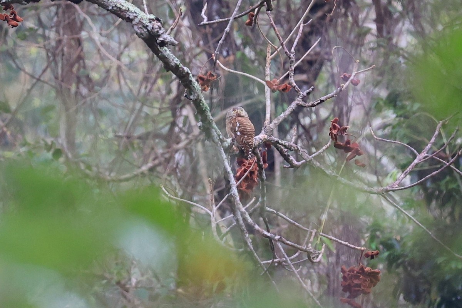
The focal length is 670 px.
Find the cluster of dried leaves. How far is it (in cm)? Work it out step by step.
Pixel: (346, 144)
Edge pixels: (330, 121), (363, 167)
Span in pixels = sqrt((363 - 330)^2 + (167 - 121)^2) = 57 px
True span: about 19.6 cm
Depth = focal length * true span / span in pixels = 670 * 19.6 / 57 = 230.4 cm
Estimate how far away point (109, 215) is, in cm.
128.7
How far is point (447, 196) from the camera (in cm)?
313.8
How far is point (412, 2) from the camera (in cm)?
336.3
